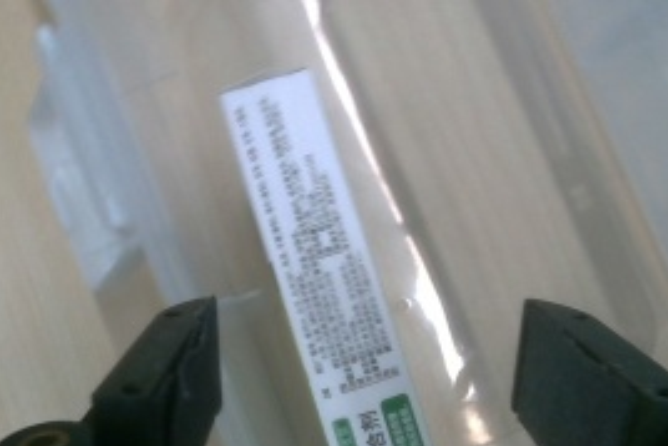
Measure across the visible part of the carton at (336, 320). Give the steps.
Real size: about 2.6 cm
Endpoints: (296, 333), (384, 305)
Apparent size = sqrt((384 - 296)^2 + (333 - 305)^2) = 92 px
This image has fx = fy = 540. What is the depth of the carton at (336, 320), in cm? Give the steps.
Depth = focal length * real size / apparent size = 540 * 2.6 / 92 = 15.3 cm
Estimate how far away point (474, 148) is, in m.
0.253
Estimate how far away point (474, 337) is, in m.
0.249
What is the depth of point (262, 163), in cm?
15.4
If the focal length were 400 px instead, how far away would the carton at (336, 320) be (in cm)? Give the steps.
Depth = focal length * real size / apparent size = 400 * 2.6 / 92 = 11.3 cm
